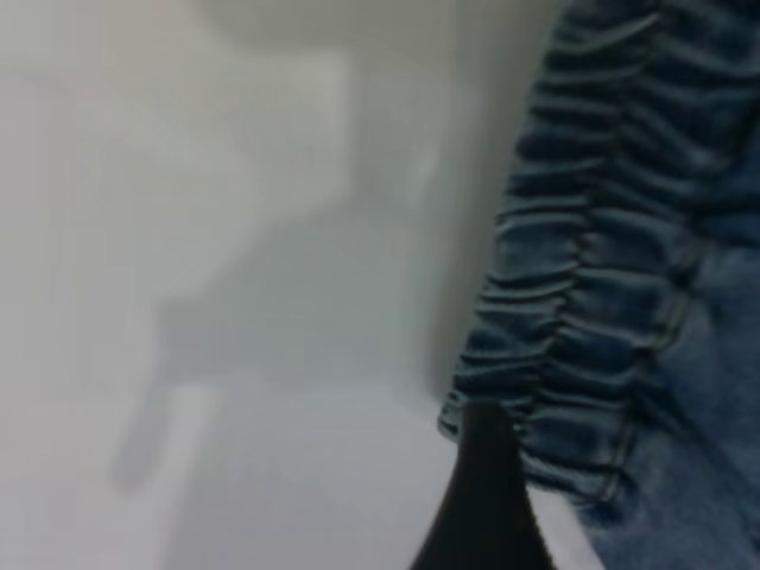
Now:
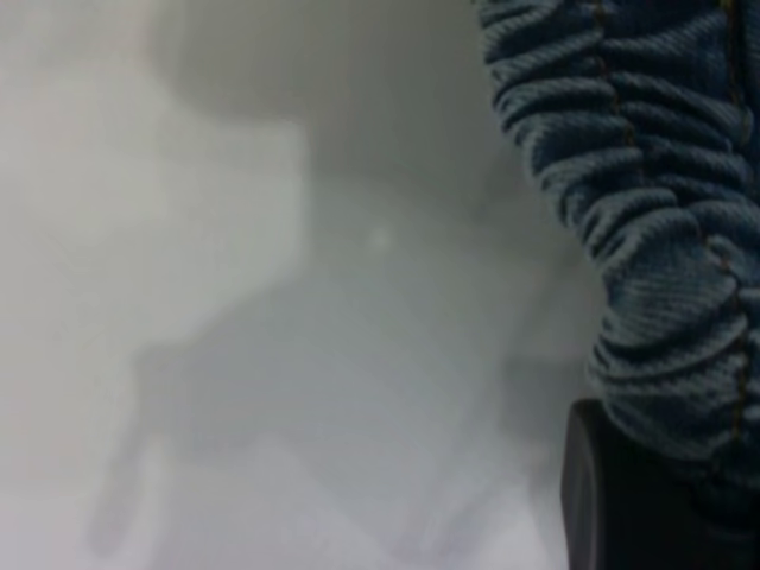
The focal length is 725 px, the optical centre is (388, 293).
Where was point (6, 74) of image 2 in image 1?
out of view
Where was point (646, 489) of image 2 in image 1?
on the gripper
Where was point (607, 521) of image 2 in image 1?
on the gripper
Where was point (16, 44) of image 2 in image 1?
out of view
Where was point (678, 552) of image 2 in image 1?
on the gripper
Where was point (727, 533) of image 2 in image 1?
on the gripper
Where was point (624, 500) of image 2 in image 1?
on the gripper
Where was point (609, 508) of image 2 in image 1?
on the gripper
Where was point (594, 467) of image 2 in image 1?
on the gripper
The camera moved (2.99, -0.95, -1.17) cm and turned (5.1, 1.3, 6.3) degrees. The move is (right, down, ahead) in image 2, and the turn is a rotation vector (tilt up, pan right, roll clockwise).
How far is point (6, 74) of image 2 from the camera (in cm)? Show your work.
In image 1: out of view, so can't triangulate
Depth ≈ 17.5 cm
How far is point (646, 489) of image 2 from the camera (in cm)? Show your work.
In image 1: it moves with the camera, so can't triangulate
Depth ≈ 9.8 cm
